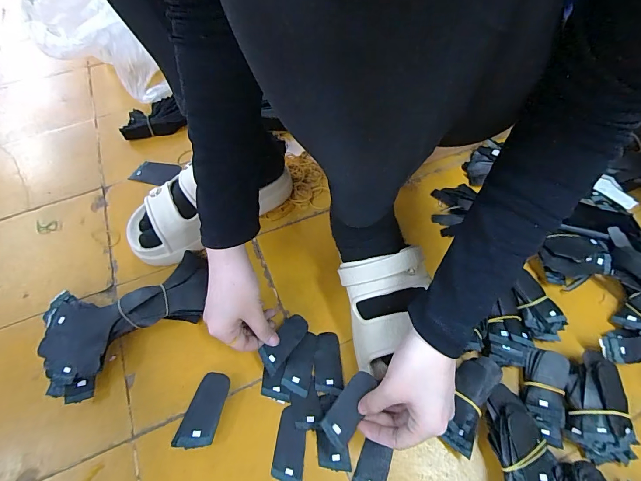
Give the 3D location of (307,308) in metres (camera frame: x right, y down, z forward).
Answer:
(-0.017, 0.089, 0.462)

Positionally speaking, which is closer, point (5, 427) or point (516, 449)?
point (516, 449)

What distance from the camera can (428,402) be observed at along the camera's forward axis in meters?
0.290

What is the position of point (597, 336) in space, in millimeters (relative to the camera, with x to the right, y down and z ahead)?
(336, 116, 424)

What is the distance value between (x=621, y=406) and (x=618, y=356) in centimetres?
5.5

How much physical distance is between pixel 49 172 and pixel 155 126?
0.195 metres

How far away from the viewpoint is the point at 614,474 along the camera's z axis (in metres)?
0.352

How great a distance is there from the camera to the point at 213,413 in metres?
0.380

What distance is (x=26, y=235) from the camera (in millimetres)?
530

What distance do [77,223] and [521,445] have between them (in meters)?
0.647

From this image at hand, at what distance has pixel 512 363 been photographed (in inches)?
15.60

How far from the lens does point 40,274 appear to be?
0.492m

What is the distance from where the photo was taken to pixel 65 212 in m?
0.552

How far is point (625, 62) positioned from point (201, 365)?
0.467 metres

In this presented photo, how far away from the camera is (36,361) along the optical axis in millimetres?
422

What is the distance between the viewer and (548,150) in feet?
0.864

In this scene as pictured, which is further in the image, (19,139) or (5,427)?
(19,139)

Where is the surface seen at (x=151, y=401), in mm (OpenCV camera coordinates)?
(-192, 183, 399)

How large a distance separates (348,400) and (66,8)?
0.836 m

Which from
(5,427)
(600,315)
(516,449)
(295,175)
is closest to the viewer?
(516,449)

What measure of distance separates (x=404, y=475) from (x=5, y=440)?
43.0 cm

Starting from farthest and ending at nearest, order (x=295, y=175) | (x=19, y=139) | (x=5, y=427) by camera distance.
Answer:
(x=19, y=139) > (x=295, y=175) > (x=5, y=427)
